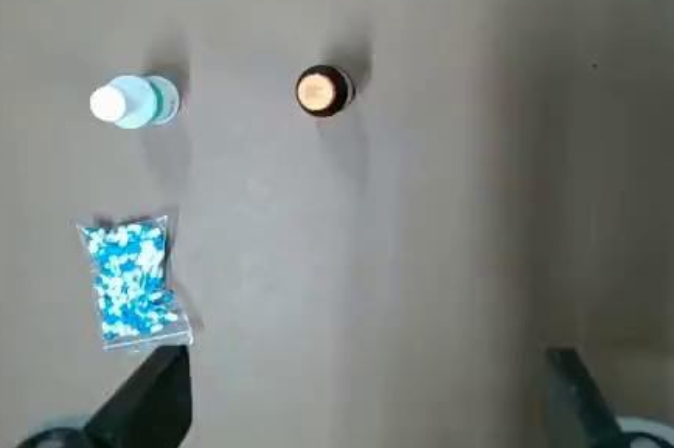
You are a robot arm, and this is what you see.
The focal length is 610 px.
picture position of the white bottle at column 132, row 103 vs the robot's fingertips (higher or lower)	higher
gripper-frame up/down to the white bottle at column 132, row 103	up 5.6 centimetres
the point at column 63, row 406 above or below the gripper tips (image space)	below
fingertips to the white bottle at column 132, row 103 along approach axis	35.0 centimetres
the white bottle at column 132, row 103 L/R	left
